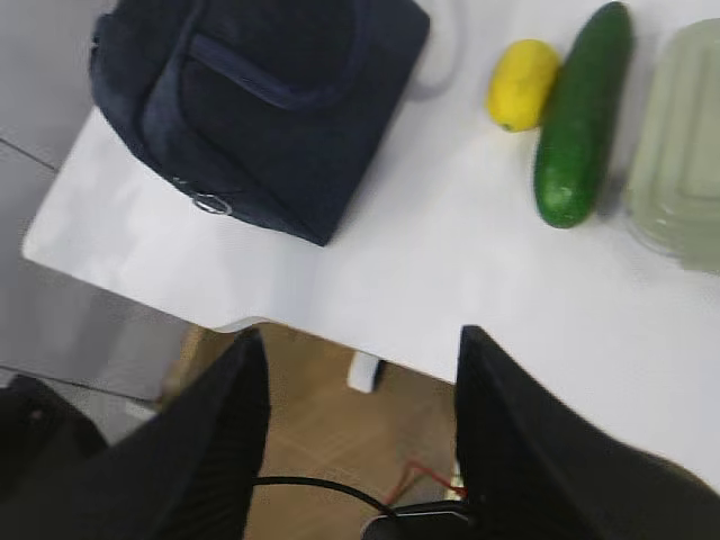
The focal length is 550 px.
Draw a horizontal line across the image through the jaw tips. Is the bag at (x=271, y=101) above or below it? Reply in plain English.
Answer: The bag at (x=271, y=101) appears above the jaw tips in the image.
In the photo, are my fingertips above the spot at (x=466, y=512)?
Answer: Yes.
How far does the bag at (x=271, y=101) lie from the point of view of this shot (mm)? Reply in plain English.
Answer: That's 371 mm.
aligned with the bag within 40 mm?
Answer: no
